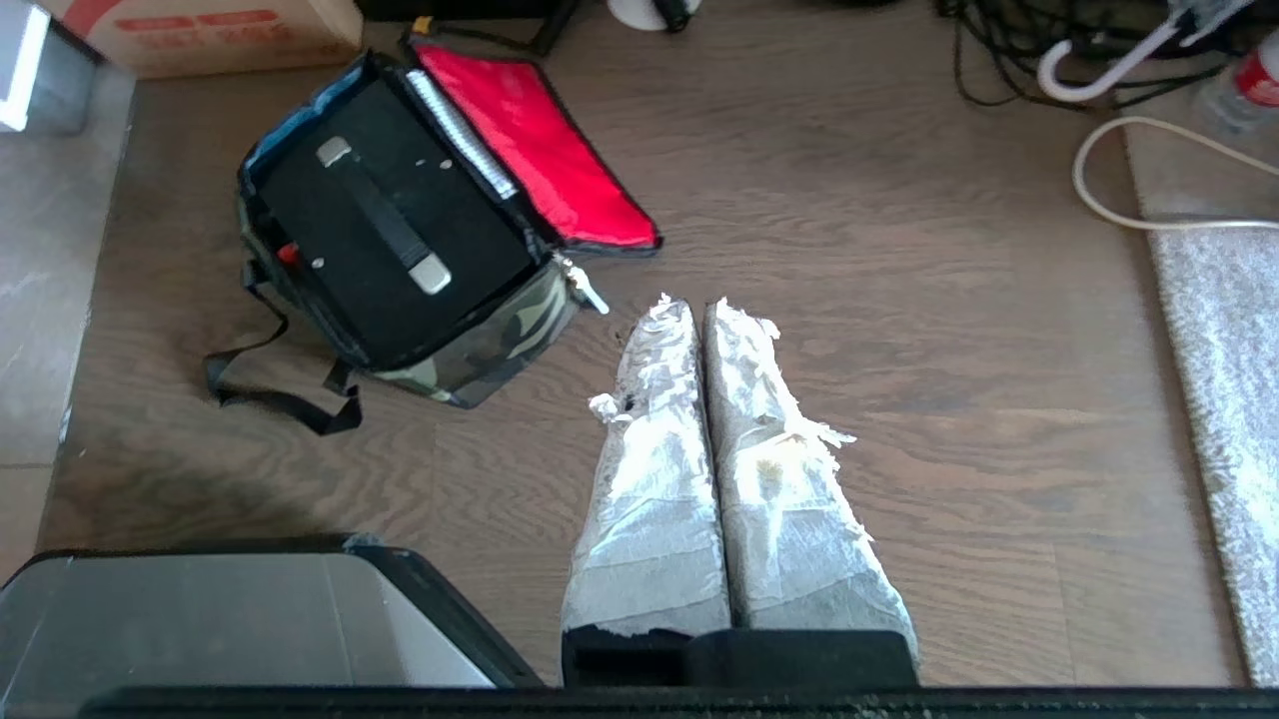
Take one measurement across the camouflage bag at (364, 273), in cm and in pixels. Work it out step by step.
Real size ≈ 50.4 cm
Opposite edges: (209, 390), (570, 120)
Size in the image = sqrt((570 - 209)^2 + (390 - 120)^2) = 451 px
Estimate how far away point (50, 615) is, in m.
0.418
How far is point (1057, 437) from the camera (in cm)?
63.1
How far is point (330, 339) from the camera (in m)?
0.552
